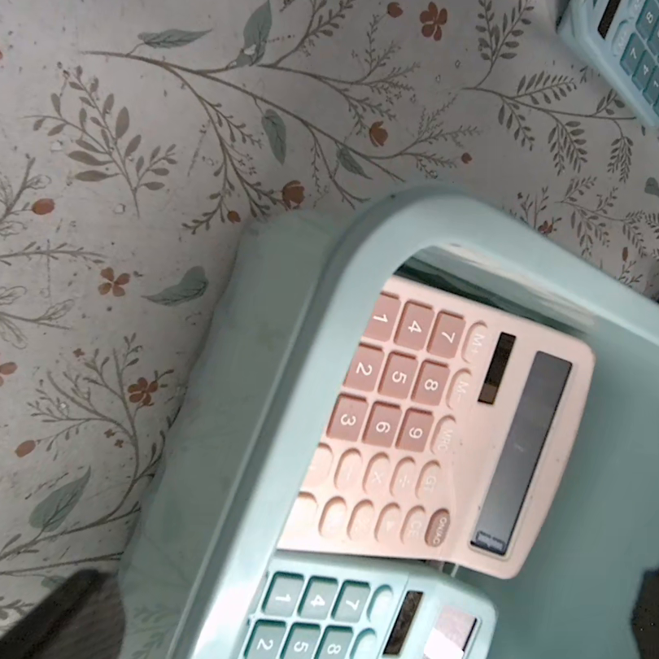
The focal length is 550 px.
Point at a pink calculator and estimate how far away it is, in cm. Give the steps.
Location: (439, 460)
Endpoints: (401, 557), (497, 310)
Size in pixels = √((497 − 401)² + (557 − 310)²) = 265 px
Real size ≈ 11.7 cm
Depth = focal length × real size ÷ size in pixels = 550 × 11.7 ÷ 265 = 24.3 cm
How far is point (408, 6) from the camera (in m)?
0.27
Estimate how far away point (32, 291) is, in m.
0.22
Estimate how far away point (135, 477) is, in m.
0.26
